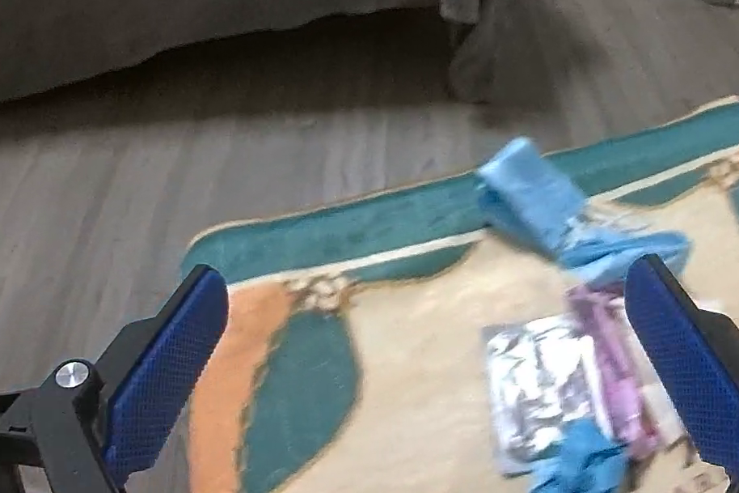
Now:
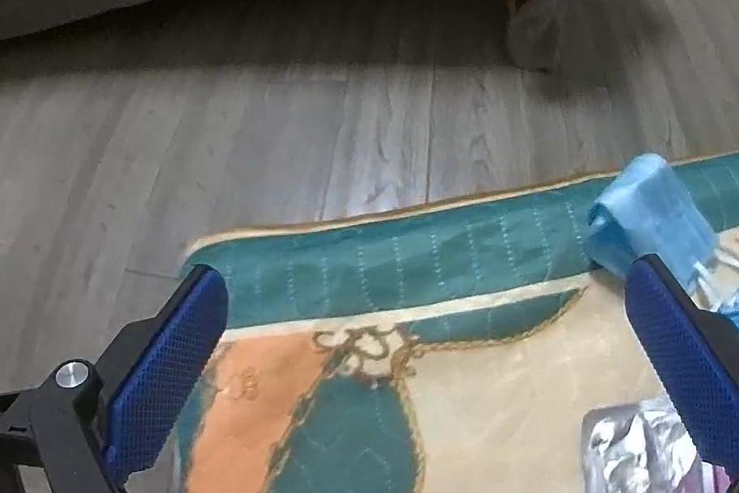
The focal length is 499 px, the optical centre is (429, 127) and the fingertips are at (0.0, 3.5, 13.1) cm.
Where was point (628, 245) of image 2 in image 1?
[506, 204]
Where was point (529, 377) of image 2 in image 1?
[440, 306]
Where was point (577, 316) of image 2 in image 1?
[476, 261]
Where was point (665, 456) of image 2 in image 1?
[550, 362]
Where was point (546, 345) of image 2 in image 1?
[453, 282]
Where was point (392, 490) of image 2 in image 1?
[343, 393]
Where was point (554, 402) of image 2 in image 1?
[461, 323]
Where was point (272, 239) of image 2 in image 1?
[250, 225]
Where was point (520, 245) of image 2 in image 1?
[431, 213]
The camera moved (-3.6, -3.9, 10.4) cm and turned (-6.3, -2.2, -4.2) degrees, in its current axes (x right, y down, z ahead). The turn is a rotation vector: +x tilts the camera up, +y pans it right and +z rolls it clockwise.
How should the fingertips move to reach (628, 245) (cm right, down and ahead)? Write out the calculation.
Match in image 1: (506, 204)
Lens distortion: too large to triangulate
Depth: about 22.0 cm
Right of the camera: about 9.5 cm
Down from the camera: about 5.6 cm
Offset = (right, down, depth) - fingertips = (9.5, 5.6, 22.0) - (0.0, 3.5, 13.1) = (9.5, 2.1, 8.9) cm
Between the fingers? no
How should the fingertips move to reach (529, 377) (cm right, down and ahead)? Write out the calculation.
Match in image 1: (440, 306)
Lens distortion: too large to triangulate
Depth: about 21.8 cm
Right of the camera: about 4.9 cm
Down from the camera: about 12.2 cm
Offset = (right, down, depth) - fingertips = (4.9, 12.2, 21.8) - (0.0, 3.5, 13.1) = (4.9, 8.7, 8.7) cm
Between the fingers? no
